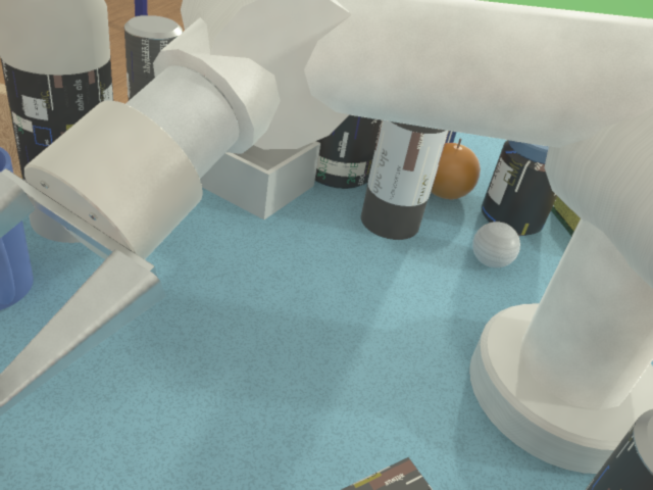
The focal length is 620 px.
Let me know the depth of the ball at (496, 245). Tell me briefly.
Close to 554 millimetres.

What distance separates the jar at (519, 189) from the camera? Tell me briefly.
595 millimetres.

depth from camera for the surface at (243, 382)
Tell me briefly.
It's roughly 433 millimetres from the lens.

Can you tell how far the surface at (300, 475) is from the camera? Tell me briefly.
It's roughly 383 millimetres from the lens.

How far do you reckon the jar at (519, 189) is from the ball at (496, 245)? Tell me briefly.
Best guess: 76 millimetres.

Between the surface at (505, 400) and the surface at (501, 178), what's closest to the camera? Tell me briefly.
The surface at (505, 400), I think.

